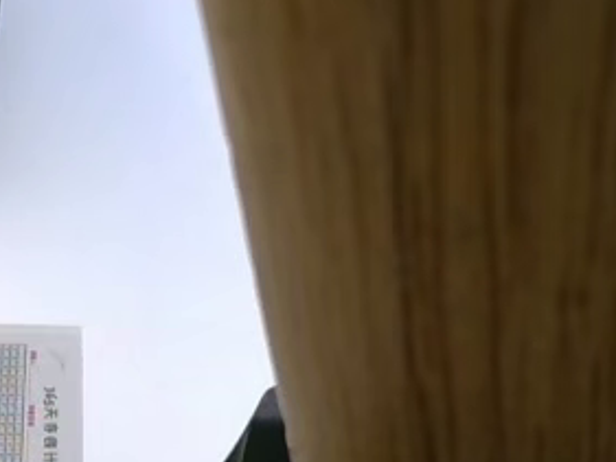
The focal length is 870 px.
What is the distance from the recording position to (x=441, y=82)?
4.1 cm

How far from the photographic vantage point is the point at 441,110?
1.62 inches

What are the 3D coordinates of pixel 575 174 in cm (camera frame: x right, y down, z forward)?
(1.3, -0.3, 4.1)

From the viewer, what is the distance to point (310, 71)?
43 millimetres

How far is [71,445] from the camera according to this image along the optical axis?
1.514 ft

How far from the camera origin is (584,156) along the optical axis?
4.1 centimetres

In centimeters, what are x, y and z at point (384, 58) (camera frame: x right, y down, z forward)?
(0.4, -0.8, 4.1)

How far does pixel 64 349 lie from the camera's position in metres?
0.504

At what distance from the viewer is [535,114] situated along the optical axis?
4.1 centimetres

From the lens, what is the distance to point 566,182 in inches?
1.64

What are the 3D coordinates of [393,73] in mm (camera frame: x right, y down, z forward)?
(4, -7, 41)

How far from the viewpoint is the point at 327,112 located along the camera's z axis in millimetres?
43
